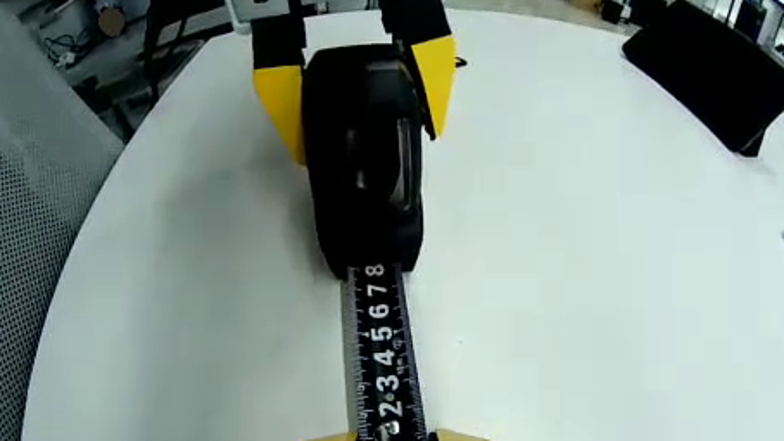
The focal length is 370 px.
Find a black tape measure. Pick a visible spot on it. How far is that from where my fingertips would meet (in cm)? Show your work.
Where the fingertips would meet: at (396, 430), depth: about 12.5 cm
Black tape measure: at (392, 433), depth: about 12.0 cm
Ahead = object depth - fingertip depth = 12.0 - 12.5 = -0.5 cm
Right of the fingertips: about -0.2 cm
Down from the fingertips: about -0.2 cm
Straight-line distance = sqrt(ahead^2 + right^2 + down^2) = sqrt((-0.5)^2 + (-0.2)^2 + (-0.2)^2) = 0.6 cm
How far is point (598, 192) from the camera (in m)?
0.200
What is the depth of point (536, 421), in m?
0.126
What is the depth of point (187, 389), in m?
0.136
